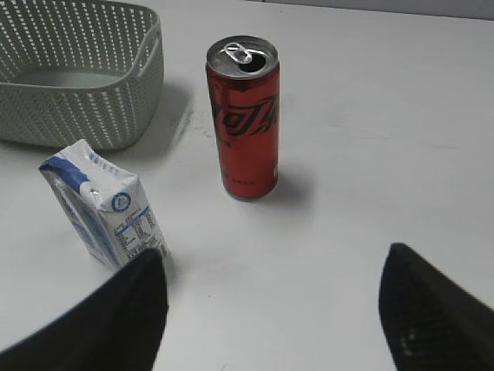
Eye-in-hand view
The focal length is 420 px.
Input: Can I get the width of the can (cm)?
Output: Roughly 5.1 cm
Input: Find the distance between the can and the camera. [cm]
Output: Roughly 30.3 cm
